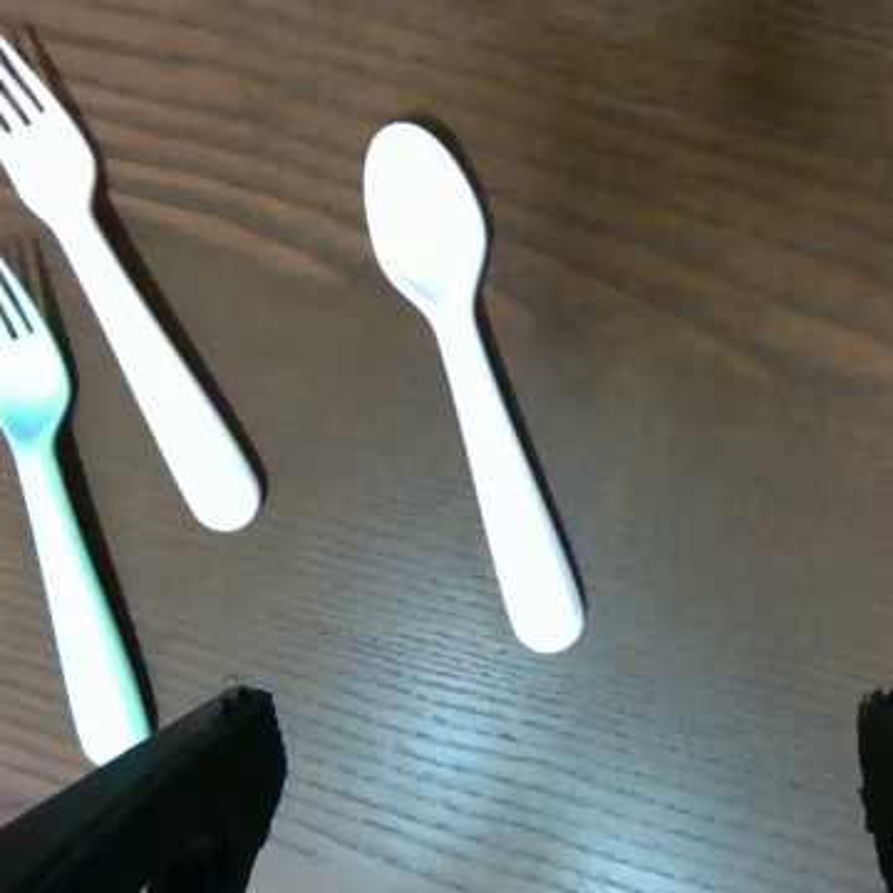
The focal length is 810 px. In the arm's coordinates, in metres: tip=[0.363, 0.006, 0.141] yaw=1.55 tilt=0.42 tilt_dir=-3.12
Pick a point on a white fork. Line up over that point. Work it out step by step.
White fork: pixel (40, 147)
Going straight down, the gripper lands at: (567, 543)
Offset right in the picture ≈ -0.162 m
Offset up in the picture ≈ 0.119 m
Picture right, in the arm's axes = (cos(yaw), sin(yaw)) = (cos(1.55), sin(1.55)) = (0.021, 1.000)
Picture up, in the arm's axes = (-sin(yaw), cos(yaw)) = (-1.000, 0.021)
Move = offset right × picture right + offset up × picture up = -0.162 × (0.021, 1.000) + 0.119 × (-1.000, 0.021) = (-0.122, -0.160) m
New position = tip + move = (0.363, 0.006) + (-0.122, -0.160) = (0.241, -0.154) m
Distance to move = √((-0.122)² + (-0.160)²) = 0.201 m
Lined up before the move (within 0.02 m)? 0.201 ≥ 0.02, so no
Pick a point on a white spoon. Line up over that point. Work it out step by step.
White spoon: pixel (425, 214)
Going straight down, the gripper lands at: (567, 543)
Offset right in the picture ≈ -0.043 m
Offset up in the picture ≈ 0.097 m
Picture right, in the arm's axes = (cos(yaw), sin(yaw)) = (cos(1.55), sin(1.55)) = (0.021, 1.000)
Picture up, in the arm's axes = (-sin(yaw), cos(yaw)) = (-1.000, 0.021)
Move = offset right × picture right + offset up × picture up = -0.043 × (0.021, 1.000) + 0.097 × (-1.000, 0.021) = (-0.098, -0.041) m
New position = tip + move = (0.363, 0.006) + (-0.098, -0.041) = (0.265, -0.035) m
Distance to move = √((-0.098)² + (-0.041)²) = 0.106 m
Lined up before the move (within 0.02 m)? 0.106 ≥ 0.02, so no
